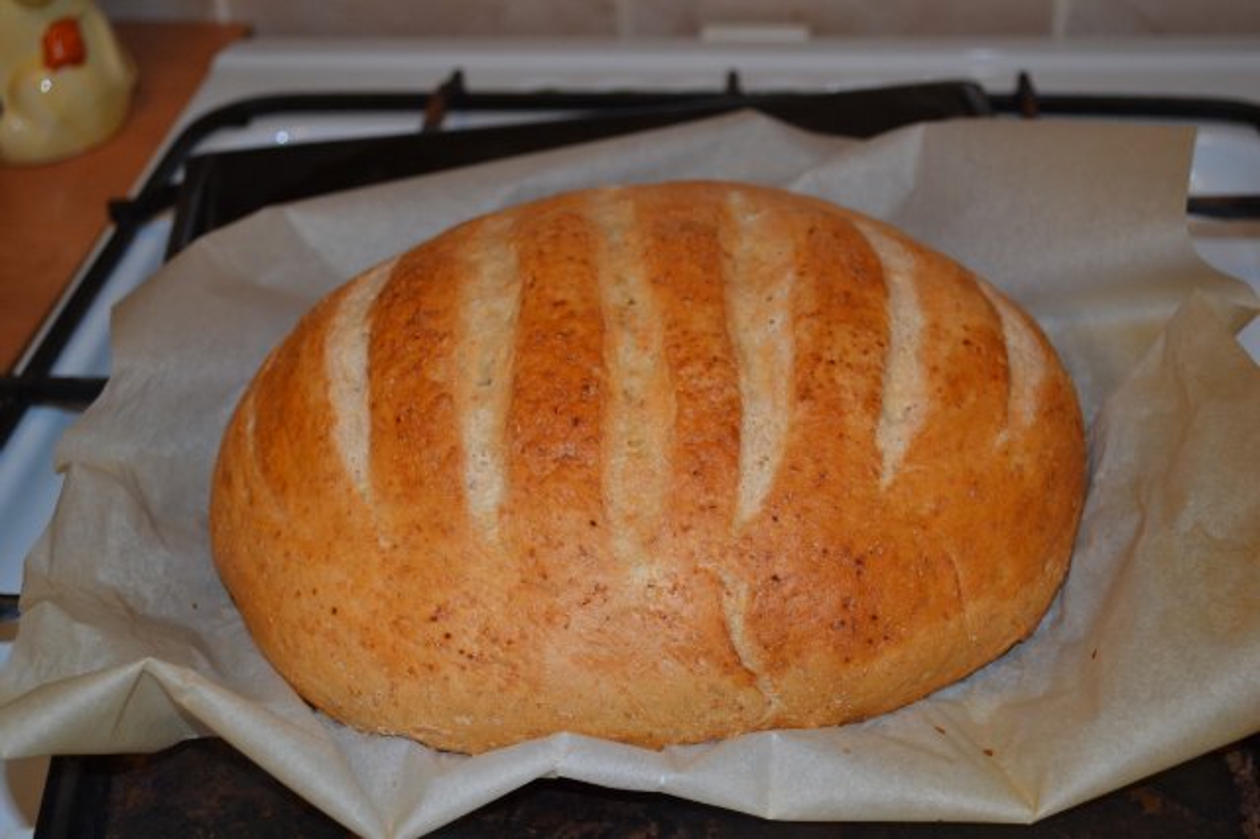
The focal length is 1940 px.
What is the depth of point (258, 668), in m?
0.693
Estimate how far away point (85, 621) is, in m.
0.674
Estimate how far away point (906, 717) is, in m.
0.665
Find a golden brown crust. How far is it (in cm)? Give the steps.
Pixel: (648, 473)
Endpoints: (211, 515), (1079, 438)
Size in pixels = √((1079 - 211)² + (515 - 438)²) = 871 px
Real size ≈ 30.0 cm
Depth = focal length · real size / size in pixels = 1940 · 30.0 / 871 = 66.8 cm
